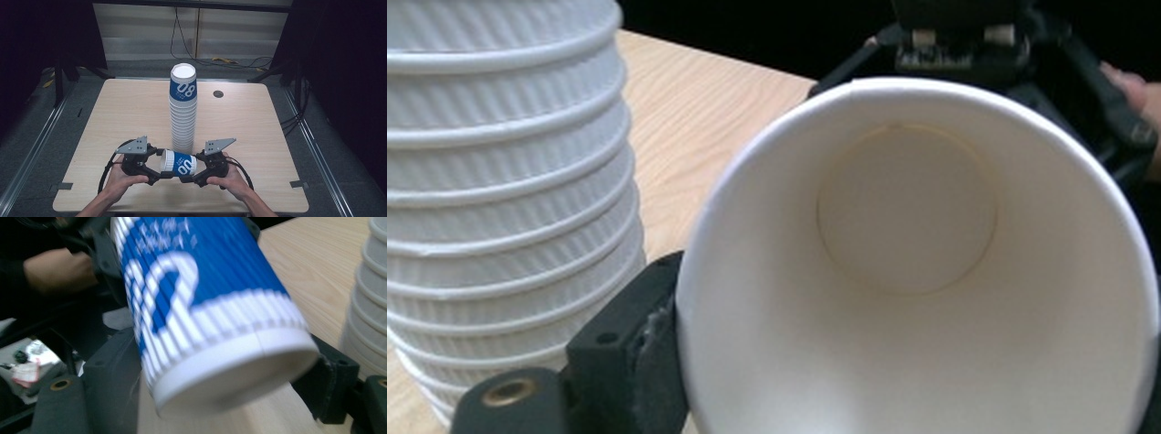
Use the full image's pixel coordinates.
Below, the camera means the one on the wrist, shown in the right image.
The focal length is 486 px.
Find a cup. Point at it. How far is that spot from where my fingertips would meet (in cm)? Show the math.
Where the fingertips would meet: pixel (884, 271), depth ~ 11.2 cm
Cup: pixel (915, 301), depth ~ 12.6 cm
Forward = object depth - fingertip depth = 12.6 - 11.2 = 1.4 cm
Right of the fingertips ~ 0.9 cm
Down from the fingertips ~ 0.8 cm
Distance = sqrt(forward**2 + right**2 + down**2) = sqrt(1.4**2 + 0.9**2 + 0.8**2) = 1.8 cm
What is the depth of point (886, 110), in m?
0.07
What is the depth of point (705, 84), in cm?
48.2
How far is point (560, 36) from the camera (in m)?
0.10
